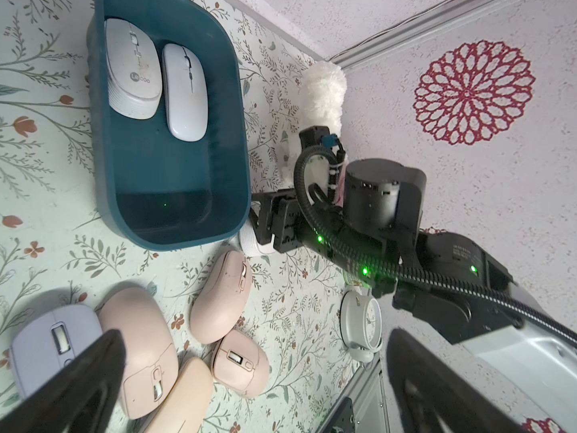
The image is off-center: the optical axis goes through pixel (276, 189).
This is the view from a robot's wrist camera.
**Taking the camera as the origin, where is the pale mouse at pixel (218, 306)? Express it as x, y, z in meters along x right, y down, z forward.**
-0.048, 0.126, 0.312

